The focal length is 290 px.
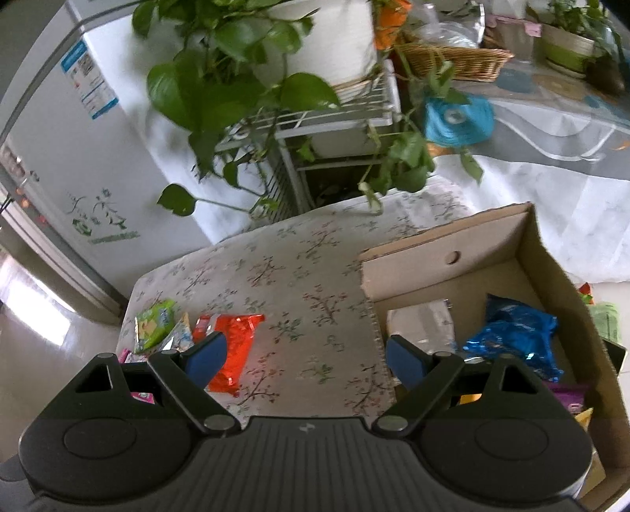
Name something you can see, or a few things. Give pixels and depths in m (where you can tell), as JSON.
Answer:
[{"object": "wicker basket", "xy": [453, 59]}, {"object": "white wire rack", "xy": [334, 125]}, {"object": "potted vine", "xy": [236, 79], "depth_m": 0.248}]

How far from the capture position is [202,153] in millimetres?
333

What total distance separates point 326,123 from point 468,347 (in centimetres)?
27.0

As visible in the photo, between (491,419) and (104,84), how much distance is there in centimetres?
42.1

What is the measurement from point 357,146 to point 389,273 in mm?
406

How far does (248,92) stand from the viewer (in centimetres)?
24.8

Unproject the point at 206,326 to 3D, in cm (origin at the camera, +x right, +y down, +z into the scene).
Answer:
(-11.4, 6.6, 32.1)

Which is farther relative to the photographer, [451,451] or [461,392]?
[461,392]

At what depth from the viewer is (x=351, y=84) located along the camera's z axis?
30.5 cm

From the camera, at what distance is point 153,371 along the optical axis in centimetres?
7.7

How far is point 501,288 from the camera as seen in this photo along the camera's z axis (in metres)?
0.263

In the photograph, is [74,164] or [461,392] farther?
[74,164]

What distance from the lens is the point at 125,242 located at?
0.510 meters

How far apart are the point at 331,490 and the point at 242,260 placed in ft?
1.335

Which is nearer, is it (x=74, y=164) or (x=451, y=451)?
(x=451, y=451)

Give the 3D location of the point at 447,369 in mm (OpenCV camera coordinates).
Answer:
(43, 30, 78)

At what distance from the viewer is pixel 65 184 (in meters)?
0.391

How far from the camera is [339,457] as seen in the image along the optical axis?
46mm
